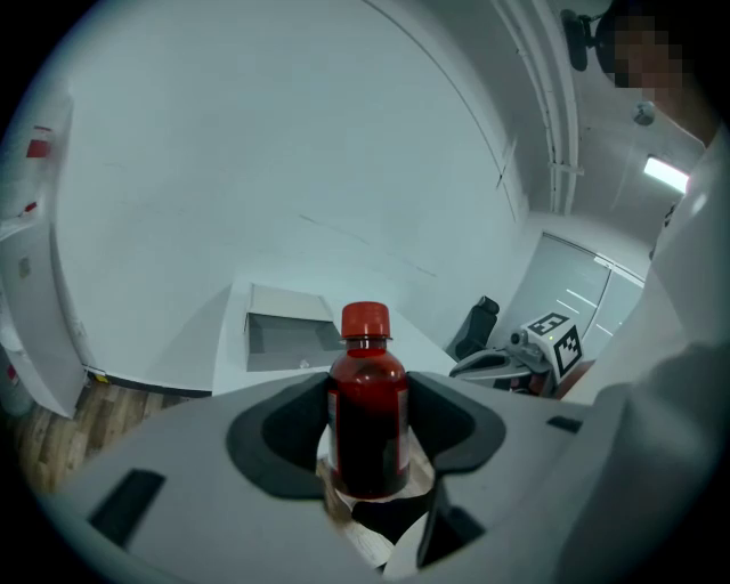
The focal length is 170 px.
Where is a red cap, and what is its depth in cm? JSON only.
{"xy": [363, 319], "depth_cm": 11.0}
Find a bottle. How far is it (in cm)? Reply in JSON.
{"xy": [368, 388], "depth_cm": 9.1}
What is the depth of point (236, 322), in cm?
37.0
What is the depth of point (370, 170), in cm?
59.8
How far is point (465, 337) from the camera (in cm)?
194.8
